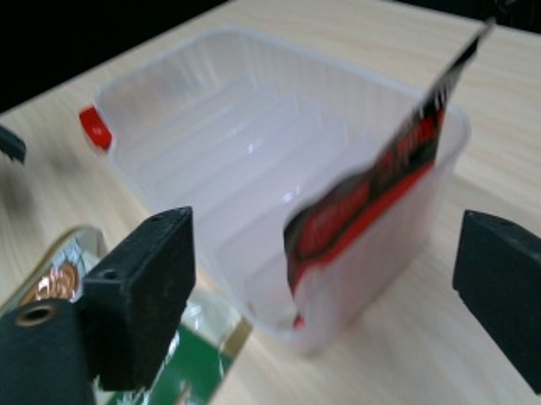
The estimated depth of the point at 119,145 from the camera is 0.300 meters.
The Euclidean distance from the point at 273,54 to the point at 418,338 measures 0.221 meters.
Measured from the camera, the farther of the point at 273,54 and the point at 318,269 is the point at 273,54.
